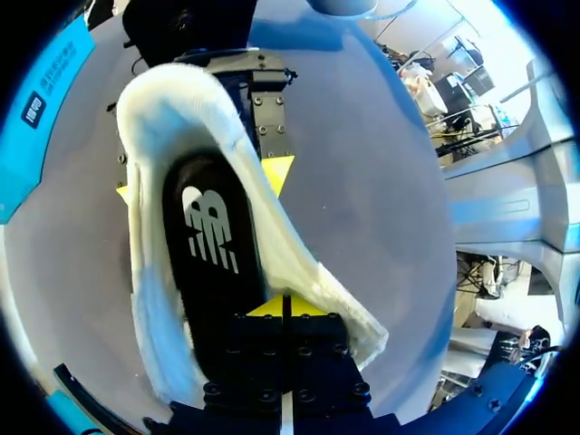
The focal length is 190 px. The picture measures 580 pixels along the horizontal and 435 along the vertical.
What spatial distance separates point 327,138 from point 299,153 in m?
0.039

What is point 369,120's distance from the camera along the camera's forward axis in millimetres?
205

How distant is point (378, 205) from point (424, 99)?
6.845ft

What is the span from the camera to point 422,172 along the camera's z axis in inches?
8.82

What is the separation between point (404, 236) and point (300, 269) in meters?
0.171

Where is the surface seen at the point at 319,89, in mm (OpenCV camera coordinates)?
(38, -162, 191)

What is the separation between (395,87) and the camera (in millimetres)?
235

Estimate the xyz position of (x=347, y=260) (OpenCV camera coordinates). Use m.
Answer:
(0.058, 0.038, 0.179)

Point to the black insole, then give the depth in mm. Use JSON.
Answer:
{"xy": [212, 245], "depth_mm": 114}

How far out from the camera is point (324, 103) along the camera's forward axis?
0.623ft

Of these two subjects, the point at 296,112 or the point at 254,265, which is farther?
the point at 296,112

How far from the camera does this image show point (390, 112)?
219 mm

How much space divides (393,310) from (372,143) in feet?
0.673

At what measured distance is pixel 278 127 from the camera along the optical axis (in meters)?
0.105

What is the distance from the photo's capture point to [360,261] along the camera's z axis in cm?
18.3

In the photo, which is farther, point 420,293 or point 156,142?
point 420,293

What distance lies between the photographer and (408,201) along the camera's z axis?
209 mm

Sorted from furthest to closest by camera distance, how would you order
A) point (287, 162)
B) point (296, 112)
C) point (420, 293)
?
point (420, 293)
point (296, 112)
point (287, 162)
